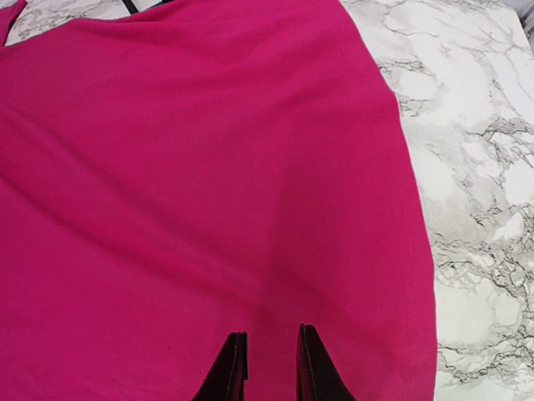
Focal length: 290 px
how far left right up down to get on the clothing
(Unit: mm)
It needs 32 mm to the left and 20 mm up.
What advance is still needed to bring the fingertips level with the clothing (mm)?
Still 98 mm.
